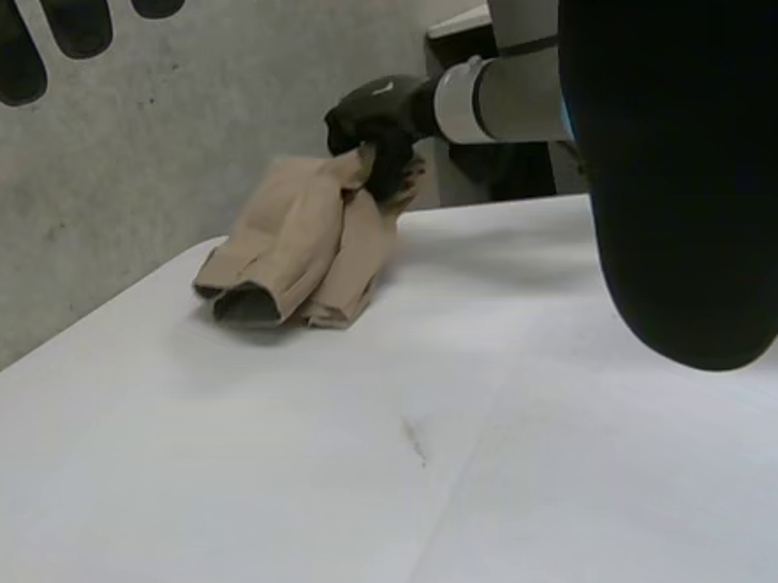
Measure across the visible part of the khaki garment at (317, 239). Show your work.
True size ≈ 13.7 cm
Edges: (245, 207), (380, 267)
Apparent size = √((380 − 245)² + (267 − 207)²) = 148 px
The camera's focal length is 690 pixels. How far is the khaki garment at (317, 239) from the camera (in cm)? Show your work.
Depth = focal length × true size / apparent size = 690 × 13.7 / 148 = 63.9 cm
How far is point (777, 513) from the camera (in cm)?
28.7
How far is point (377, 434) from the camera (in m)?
0.42
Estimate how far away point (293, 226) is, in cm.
59.0
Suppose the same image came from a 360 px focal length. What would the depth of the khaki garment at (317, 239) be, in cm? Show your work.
Depth = focal length × true size / apparent size = 360 × 13.7 / 148 = 33.3 cm
